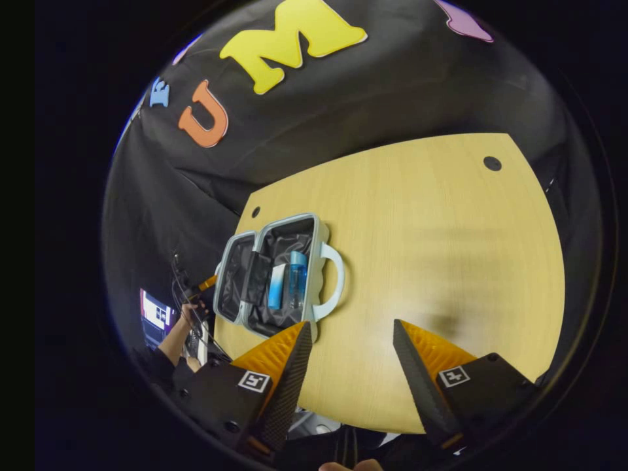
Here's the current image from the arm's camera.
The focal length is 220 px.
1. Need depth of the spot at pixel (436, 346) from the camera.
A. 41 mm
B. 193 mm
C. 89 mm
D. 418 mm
C
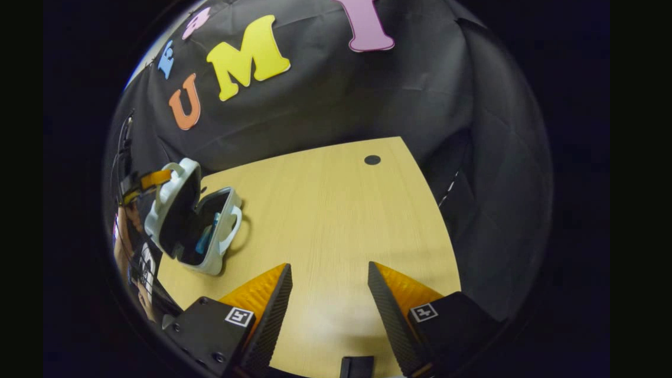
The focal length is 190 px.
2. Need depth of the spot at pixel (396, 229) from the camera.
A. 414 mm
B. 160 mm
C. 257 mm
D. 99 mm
A
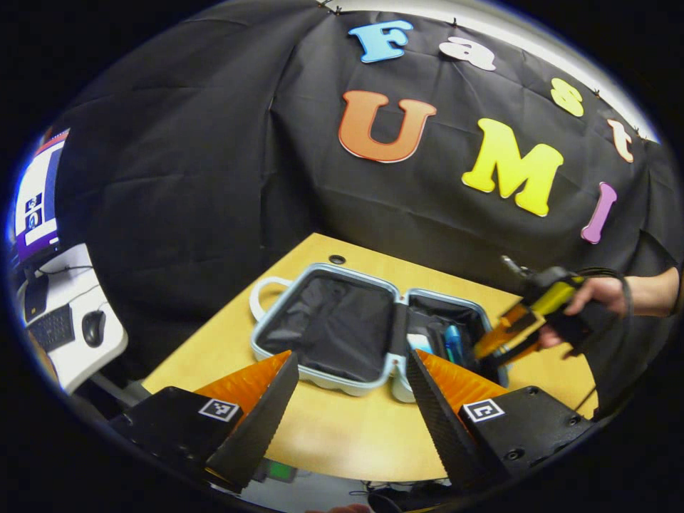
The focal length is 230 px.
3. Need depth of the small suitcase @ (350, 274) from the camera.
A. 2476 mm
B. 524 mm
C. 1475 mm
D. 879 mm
B
